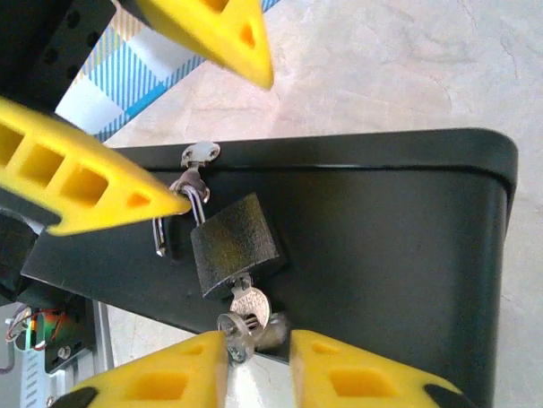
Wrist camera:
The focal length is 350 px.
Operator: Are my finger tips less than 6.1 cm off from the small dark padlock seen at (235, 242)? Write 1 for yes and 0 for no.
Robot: 1
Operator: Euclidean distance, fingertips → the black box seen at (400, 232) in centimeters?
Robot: 5.6 cm from the fingertips.
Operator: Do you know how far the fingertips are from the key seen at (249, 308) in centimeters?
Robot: The gap is 2.1 cm.
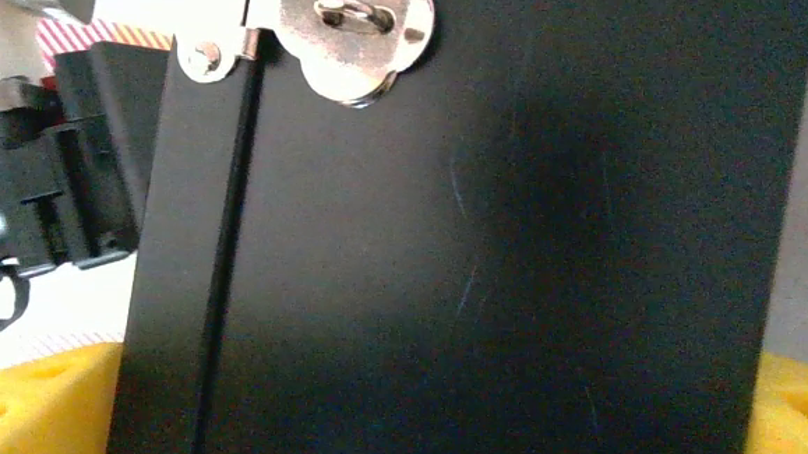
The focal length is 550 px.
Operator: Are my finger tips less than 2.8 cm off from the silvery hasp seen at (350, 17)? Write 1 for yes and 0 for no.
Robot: 0
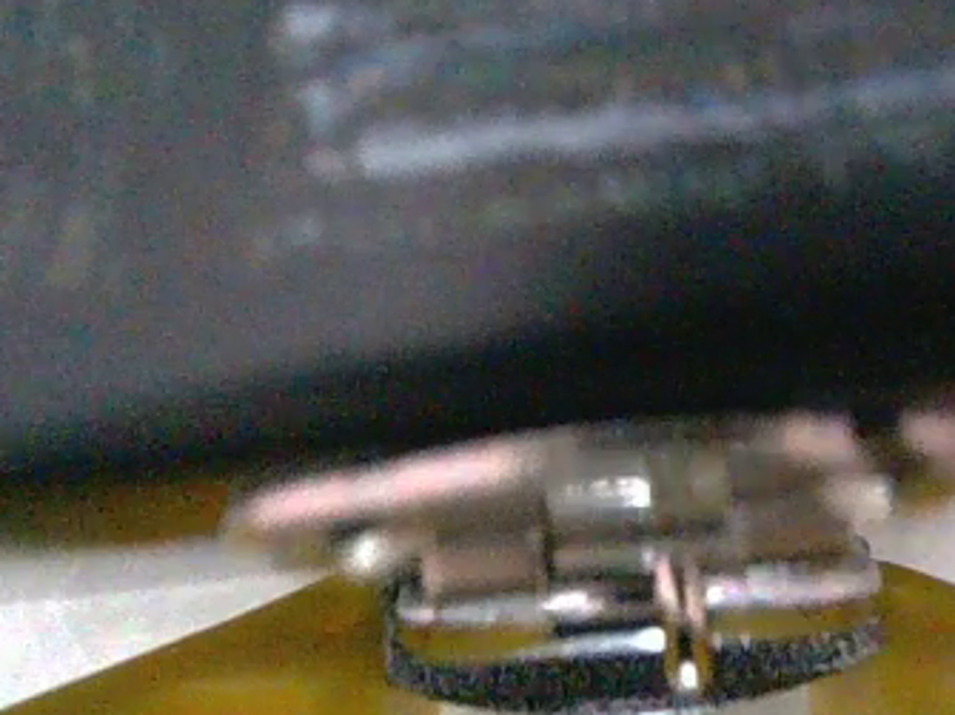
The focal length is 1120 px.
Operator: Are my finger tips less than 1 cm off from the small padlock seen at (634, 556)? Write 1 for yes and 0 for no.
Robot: 0
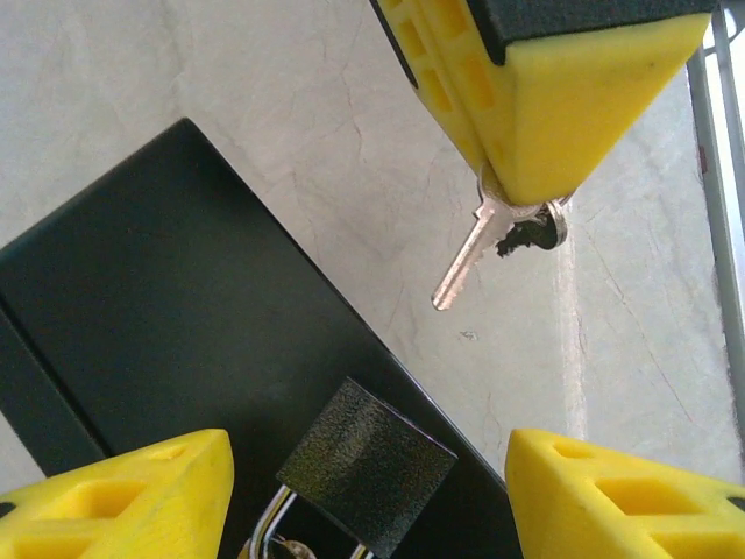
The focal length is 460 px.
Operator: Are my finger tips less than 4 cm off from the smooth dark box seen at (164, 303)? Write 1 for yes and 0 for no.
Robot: 0
